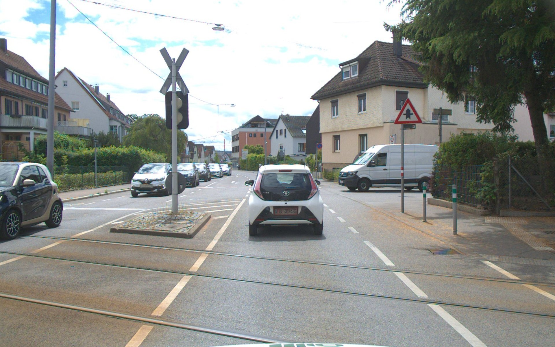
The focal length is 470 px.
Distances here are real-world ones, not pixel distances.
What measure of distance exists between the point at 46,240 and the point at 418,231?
799 centimetres

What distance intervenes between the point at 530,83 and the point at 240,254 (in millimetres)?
11377

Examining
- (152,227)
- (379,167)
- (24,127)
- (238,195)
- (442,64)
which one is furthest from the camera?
(24,127)

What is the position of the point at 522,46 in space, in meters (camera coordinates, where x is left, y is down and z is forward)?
(-5.06, -2.49, 9.81)

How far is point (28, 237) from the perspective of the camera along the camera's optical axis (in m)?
9.95

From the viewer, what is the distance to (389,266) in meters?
7.20

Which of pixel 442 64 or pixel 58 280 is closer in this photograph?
pixel 58 280

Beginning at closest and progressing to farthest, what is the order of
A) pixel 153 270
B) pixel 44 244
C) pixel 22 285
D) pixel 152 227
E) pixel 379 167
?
pixel 22 285 < pixel 153 270 < pixel 44 244 < pixel 152 227 < pixel 379 167

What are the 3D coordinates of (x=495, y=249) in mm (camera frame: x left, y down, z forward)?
(-3761, 1329, 8226)

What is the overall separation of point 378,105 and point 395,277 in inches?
1119

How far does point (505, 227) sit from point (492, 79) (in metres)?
6.54

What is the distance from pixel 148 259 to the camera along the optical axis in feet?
25.2

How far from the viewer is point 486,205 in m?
12.1

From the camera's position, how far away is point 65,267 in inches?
281

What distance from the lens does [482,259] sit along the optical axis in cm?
759

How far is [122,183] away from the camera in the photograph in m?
35.5

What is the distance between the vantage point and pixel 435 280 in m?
6.43

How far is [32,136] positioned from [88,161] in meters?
5.39

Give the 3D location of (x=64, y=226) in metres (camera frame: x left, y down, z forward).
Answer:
(5.39, 1.32, 11.58)

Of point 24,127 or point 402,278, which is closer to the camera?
point 402,278

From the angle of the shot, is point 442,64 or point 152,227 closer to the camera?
point 152,227

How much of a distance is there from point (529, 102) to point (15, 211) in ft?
47.4

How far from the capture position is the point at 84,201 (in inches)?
807
